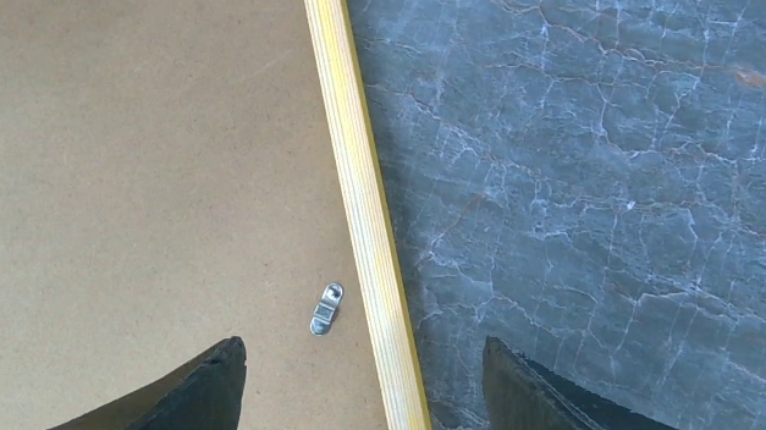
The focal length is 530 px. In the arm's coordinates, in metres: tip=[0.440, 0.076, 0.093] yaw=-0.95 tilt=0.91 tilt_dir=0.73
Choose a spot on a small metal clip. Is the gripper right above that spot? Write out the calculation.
Small metal clip: pixel (324, 315)
Spot straight below the gripper: (388, 333)
Gap right in the picture ≈ -0.028 m
Gap up in the picture ≈ 0.007 m
Picture right, in the arm's axes = (cos(yaw), sin(yaw)) = (cos(-0.95), sin(-0.95)) = (0.582, -0.813)
Picture up, in the arm's axes = (-sin(yaw), cos(yaw)) = (0.813, 0.582)
Move = gap right × picture right + gap up × picture up = -0.028 × (0.582, -0.813) + 0.007 × (0.813, 0.582) = (-0.011, 0.027) m
Target = tip + move = (0.440, 0.076) + (-0.011, 0.027) = (0.429, 0.103) m
Distance to move = √((-0.011)² + 0.027²) = 0.029 m
Lined up (within 0.02 m)? 0.029 ≥ 0.02, so no
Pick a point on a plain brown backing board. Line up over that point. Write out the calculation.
Plain brown backing board: pixel (100, 225)
Spot straight below the gripper: (388, 333)
Gap right in the picture ≈ -0.134 m
Gap up in the picture ≈ 0.049 m
Picture right, in the arm's axes = (cos(yaw), sin(yaw)) = (cos(-0.95), sin(-0.95)) = (0.582, -0.813)
Picture up, in the arm's axes = (-sin(yaw), cos(yaw)) = (0.813, 0.582)
Move = gap right × picture right + gap up × picture up = -0.134 × (0.582, -0.813) + 0.049 × (0.813, 0.582) = (-0.038, 0.137) m
Target = tip + move = (0.440, 0.076) + (-0.038, 0.137) = (0.402, 0.213) m
Distance to move = √((-0.038)² + 0.137²) = 0.142 m
Lined up to begin with (within 0.02 m)? 0.142 ≥ 0.02, so no
